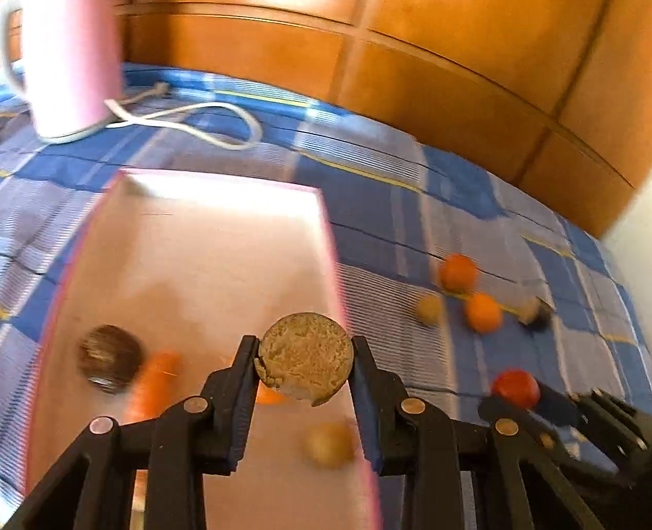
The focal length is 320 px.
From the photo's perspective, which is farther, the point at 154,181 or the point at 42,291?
the point at 154,181

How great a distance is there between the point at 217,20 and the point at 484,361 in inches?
22.33

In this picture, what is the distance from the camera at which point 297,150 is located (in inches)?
14.97

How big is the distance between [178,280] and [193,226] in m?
0.06

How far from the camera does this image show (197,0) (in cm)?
33.2

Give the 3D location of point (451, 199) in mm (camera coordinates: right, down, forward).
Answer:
(176, -90, 414)

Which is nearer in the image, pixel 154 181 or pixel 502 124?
pixel 154 181

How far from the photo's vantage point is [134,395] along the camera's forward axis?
0.14m

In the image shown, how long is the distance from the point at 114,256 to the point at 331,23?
17.13 inches

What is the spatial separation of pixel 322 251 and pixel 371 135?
0.919 feet

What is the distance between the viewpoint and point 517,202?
0.48 metres

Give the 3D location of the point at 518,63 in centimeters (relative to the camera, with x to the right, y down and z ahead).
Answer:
(32.7, -32.7, 37.5)

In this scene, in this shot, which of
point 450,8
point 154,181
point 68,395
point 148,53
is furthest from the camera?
point 148,53

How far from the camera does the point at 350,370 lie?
0.350 feet

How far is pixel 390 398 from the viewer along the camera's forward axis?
85mm

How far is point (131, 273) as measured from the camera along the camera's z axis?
209 millimetres

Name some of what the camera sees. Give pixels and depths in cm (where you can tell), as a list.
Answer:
- white cord (186, 128)
- pink-rimmed tray (283, 245): 27.1 cm
- dark round fruit (109, 357): 14.5 cm
- pink kettle (64, 56): 21.5 cm
- carrot (152, 384): 14.9 cm
- small yellowish fruit (328, 444): 15.8 cm

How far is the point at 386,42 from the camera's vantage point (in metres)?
0.40
